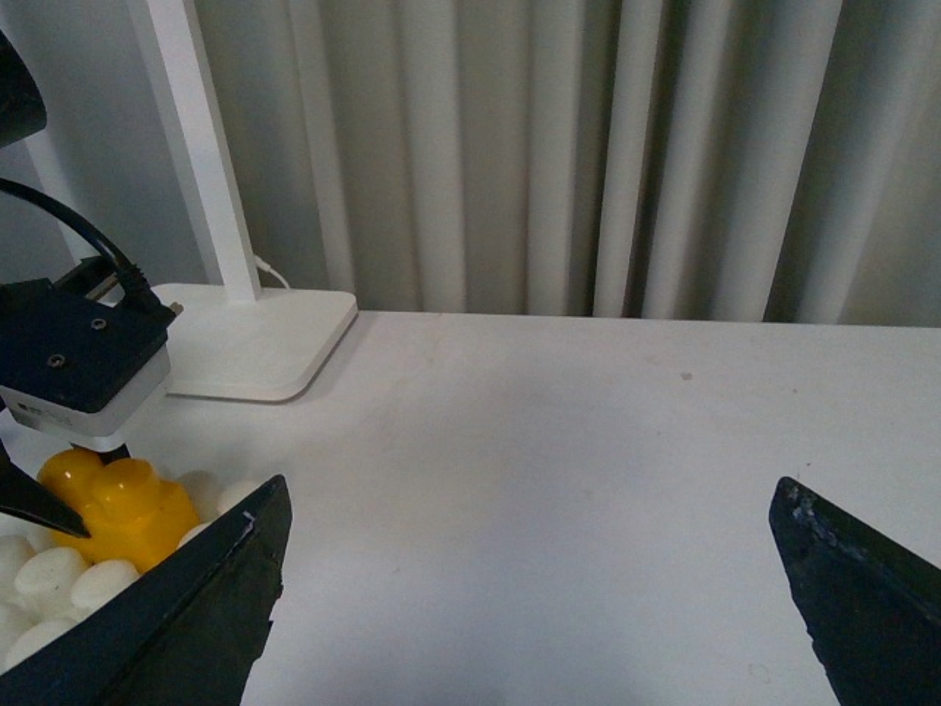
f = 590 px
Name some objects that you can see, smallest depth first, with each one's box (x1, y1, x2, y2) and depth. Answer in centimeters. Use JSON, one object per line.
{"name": "white bumpy object", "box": [71, 559, 140, 619], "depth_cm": 25.4}
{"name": "white bumpy object", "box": [15, 547, 88, 619], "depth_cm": 25.4}
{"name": "white bumpy object", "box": [0, 535, 35, 599], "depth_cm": 28.2}
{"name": "white lamp stand", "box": [126, 0, 357, 402], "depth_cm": 46.6}

